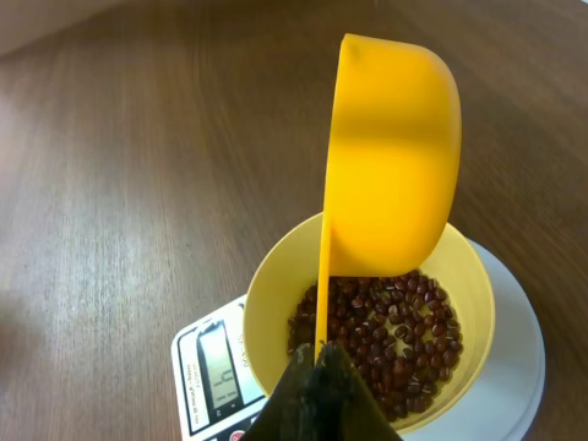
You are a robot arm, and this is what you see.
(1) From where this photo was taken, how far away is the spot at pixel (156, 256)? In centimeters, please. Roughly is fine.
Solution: 37 centimeters
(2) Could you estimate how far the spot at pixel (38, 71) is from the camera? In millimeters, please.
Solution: 702 millimeters
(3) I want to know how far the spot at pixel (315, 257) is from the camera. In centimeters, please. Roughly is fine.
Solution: 23 centimeters
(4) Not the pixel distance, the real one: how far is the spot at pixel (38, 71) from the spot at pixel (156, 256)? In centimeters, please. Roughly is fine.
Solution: 54 centimeters
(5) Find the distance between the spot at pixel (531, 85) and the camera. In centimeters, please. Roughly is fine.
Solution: 35 centimeters
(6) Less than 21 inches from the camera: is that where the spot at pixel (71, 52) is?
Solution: no
